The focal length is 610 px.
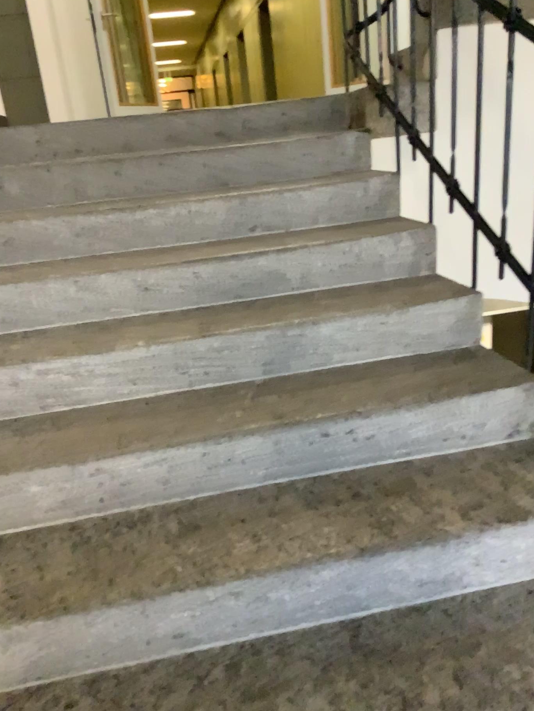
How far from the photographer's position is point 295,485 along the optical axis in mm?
1444

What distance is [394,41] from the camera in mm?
2225

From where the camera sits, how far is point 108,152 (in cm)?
245

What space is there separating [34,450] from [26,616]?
1.26 ft

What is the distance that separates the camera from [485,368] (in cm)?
161

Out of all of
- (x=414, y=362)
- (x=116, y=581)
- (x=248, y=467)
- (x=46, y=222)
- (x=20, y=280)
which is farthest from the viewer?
(x=46, y=222)

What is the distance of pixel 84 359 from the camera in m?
1.59

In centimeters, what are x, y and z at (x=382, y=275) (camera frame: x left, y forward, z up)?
(-37, 198, 26)

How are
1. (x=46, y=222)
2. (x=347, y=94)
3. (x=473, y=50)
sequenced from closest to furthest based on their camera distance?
(x=46, y=222) < (x=473, y=50) < (x=347, y=94)

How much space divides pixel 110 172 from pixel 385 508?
167cm

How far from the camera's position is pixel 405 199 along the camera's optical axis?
2276 mm

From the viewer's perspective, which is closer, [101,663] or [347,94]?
[101,663]

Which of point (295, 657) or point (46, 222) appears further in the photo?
point (46, 222)

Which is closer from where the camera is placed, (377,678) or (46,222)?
(377,678)

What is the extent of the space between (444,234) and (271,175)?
81cm

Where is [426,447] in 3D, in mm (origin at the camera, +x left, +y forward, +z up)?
(-390, 1501, -225)

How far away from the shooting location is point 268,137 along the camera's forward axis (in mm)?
2569

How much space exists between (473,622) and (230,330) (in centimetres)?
90

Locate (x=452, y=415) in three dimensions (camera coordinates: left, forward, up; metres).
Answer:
(-0.45, 1.50, -0.15)

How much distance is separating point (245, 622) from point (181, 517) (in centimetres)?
27

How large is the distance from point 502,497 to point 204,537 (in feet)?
2.10

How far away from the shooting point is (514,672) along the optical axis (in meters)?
1.08

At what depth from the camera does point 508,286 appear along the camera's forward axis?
236 centimetres
